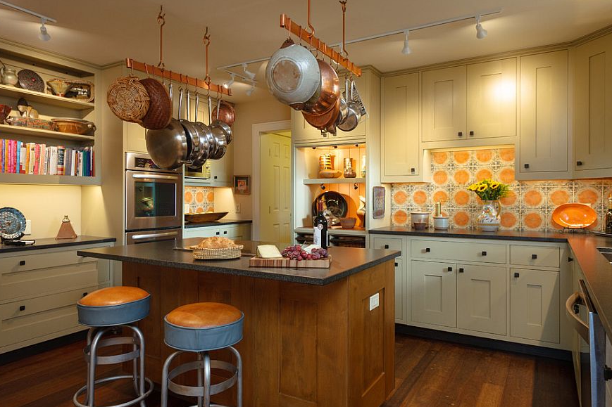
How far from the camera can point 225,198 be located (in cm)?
563

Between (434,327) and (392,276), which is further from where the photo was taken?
(434,327)

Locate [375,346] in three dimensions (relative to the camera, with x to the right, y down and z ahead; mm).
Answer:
(393, 815, 2393)

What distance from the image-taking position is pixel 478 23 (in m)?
2.92

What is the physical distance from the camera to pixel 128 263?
115 inches

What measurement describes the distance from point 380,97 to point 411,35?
1.00 m

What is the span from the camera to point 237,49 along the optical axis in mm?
3709

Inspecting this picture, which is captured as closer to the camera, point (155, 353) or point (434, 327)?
point (155, 353)

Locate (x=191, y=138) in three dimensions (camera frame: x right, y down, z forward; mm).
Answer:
(-716, -404, 2636)

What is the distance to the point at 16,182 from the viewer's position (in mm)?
3529

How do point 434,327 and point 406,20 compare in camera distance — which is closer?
point 406,20

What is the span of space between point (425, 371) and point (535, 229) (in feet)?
5.88

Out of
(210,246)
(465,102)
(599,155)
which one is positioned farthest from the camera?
(465,102)

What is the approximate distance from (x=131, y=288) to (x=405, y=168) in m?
2.83

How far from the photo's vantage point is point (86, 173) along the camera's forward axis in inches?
161

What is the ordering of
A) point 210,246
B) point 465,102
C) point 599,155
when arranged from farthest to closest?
point 465,102, point 599,155, point 210,246

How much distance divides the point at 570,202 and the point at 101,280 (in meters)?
4.35

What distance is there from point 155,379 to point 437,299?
2.41 metres

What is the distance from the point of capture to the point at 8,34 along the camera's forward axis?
3.33m

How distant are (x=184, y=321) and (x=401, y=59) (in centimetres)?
307

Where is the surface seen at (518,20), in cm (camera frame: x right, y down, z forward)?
(154, -133, 305)

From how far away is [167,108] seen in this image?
2504 mm

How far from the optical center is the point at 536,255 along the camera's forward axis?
3.35 metres
